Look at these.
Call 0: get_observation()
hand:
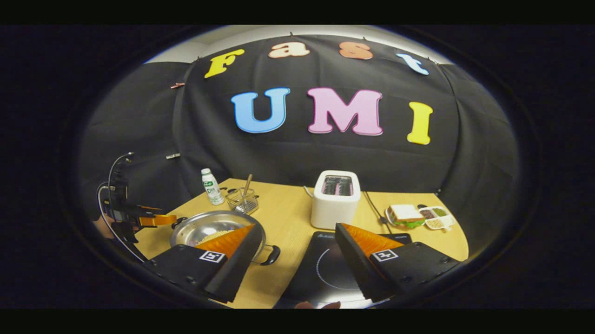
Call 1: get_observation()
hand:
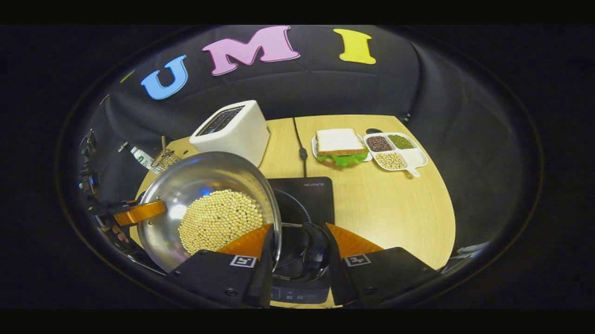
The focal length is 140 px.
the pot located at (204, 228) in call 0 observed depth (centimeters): 32
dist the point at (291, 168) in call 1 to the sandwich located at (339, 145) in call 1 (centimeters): 12
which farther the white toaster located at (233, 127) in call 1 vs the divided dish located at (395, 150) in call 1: divided dish
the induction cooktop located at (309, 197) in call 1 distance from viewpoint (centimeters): 23
